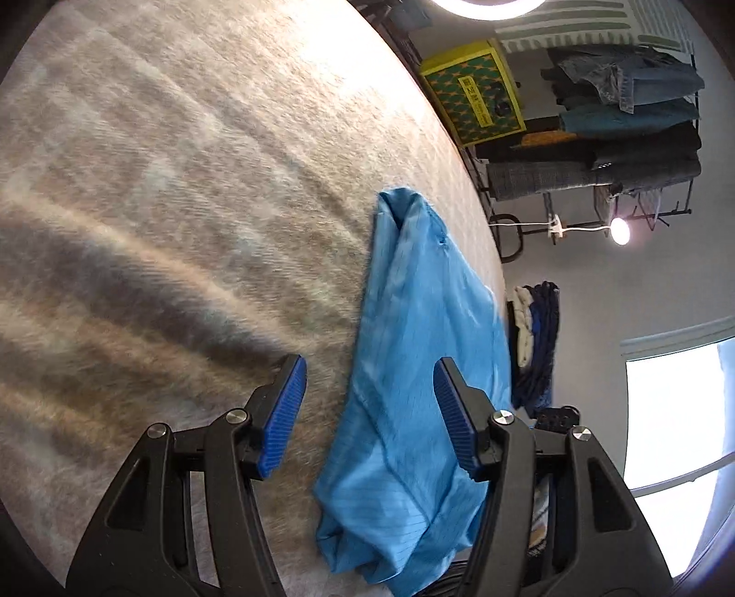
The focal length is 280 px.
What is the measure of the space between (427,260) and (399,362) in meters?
0.07

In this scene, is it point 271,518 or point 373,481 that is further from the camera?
point 373,481

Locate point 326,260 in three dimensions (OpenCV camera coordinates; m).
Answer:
(-0.022, -0.016, 0.148)

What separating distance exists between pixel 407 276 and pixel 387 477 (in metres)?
0.11

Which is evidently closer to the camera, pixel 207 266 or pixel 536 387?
pixel 207 266

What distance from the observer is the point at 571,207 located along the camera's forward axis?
128.6cm

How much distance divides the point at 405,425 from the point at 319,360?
2.33 inches

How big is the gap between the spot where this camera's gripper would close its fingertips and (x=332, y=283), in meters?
0.05

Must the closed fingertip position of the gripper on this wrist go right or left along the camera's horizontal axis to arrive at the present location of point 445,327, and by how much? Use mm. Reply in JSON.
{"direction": "right", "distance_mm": 55}

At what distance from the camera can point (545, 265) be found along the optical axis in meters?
1.56

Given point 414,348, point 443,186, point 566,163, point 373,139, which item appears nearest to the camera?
point 414,348

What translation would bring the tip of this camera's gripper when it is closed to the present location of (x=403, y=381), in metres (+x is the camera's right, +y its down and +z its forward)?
(0.019, 0.014, 0.014)

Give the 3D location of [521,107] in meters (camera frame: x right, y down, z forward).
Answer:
(0.603, -0.721, 0.824)

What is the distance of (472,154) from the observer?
42.58 inches

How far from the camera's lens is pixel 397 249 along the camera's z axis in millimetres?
176

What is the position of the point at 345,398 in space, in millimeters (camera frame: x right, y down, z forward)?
(-13, 59, 145)

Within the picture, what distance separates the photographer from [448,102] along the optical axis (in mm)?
778

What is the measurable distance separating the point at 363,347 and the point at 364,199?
9.9 cm

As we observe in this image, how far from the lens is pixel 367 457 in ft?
0.40

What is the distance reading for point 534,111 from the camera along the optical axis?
0.87 m

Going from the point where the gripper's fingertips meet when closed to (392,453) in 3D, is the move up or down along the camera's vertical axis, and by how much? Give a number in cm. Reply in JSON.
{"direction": "down", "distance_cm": 5.0}

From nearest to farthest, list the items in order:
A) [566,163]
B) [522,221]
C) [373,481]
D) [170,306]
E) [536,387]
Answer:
1. [170,306]
2. [373,481]
3. [536,387]
4. [566,163]
5. [522,221]

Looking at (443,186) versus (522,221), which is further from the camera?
(522,221)

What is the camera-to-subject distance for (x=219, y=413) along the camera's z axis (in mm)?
88

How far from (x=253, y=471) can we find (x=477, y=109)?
105.3cm

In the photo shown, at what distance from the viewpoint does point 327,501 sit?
0.11m

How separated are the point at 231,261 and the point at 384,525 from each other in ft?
0.50
